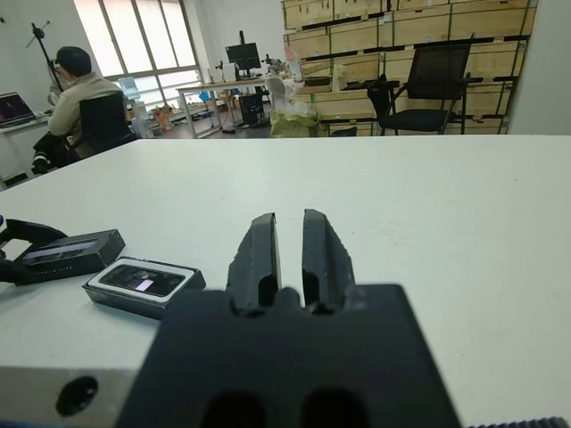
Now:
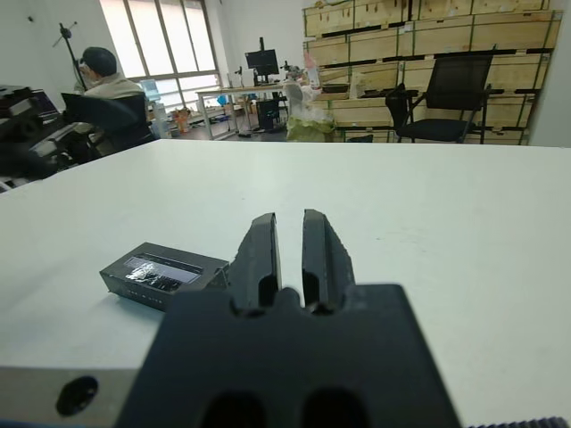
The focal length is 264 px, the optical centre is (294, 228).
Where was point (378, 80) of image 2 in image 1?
[360, 72]
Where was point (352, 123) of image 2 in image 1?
[336, 116]
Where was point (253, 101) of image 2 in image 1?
[236, 96]
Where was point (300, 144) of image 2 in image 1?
[284, 140]
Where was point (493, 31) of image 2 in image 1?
[471, 20]
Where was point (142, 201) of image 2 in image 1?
[118, 205]
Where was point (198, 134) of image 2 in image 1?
[181, 132]
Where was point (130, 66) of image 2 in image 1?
[107, 64]
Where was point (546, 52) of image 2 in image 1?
[523, 39]
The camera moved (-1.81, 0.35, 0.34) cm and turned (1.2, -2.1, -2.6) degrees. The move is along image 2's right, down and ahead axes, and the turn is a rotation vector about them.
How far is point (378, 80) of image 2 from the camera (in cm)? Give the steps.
In image 1: (360, 72)
Lens distortion: small
Without the rotation = (360, 72) rotated by (-1.2, 2.1, 2.6) degrees = (376, 81)
Disparity in x = 376 - 378 = -2 px, too small to triangulate
Estimated depth ~ 254.6 cm
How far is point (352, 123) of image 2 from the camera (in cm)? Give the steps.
In image 1: (336, 116)
Lens distortion: small
Without the rotation = (336, 116) rotated by (-1.2, 2.1, 2.6) degrees = (350, 124)
Disparity in x = 350 - 352 = -2 px, too small to triangulate
Estimated depth ~ 260.2 cm
